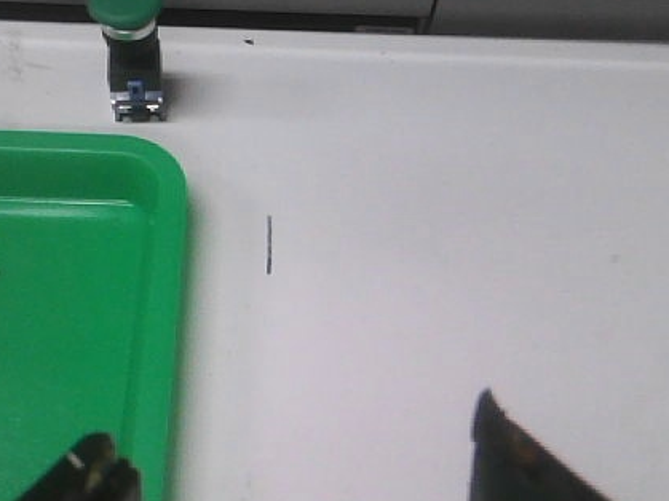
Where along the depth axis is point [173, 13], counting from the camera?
Looks like 51.1 cm.
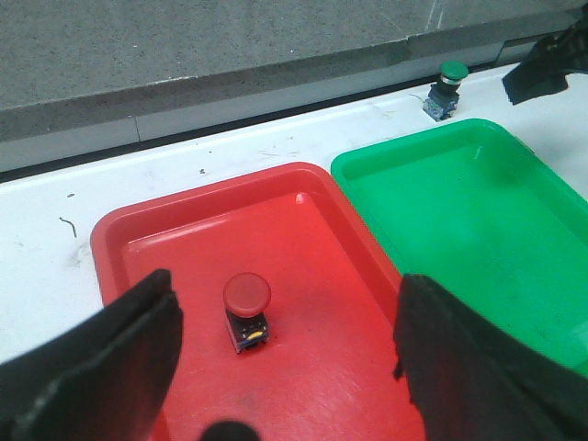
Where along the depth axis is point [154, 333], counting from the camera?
Looks like 9.3 cm.
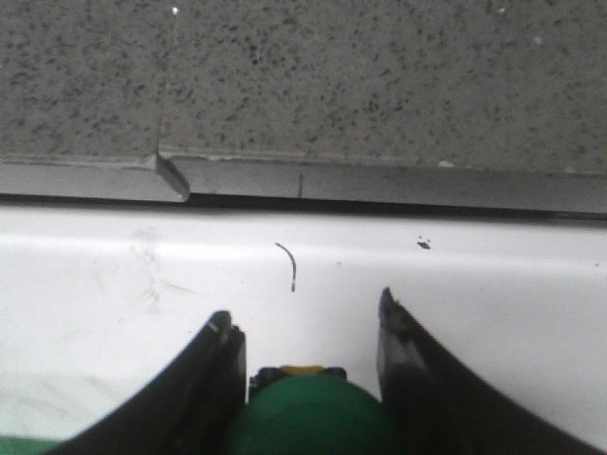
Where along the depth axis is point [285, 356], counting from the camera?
Looks like 23.5 cm.
